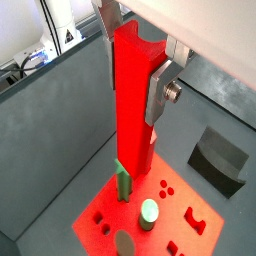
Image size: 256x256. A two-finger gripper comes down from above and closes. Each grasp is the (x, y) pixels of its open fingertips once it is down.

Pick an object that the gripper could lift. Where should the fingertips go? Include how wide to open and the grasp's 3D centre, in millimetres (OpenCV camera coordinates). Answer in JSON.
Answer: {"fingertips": [[135, 208], [160, 225]], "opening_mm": 53, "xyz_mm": [46, 134, 317]}

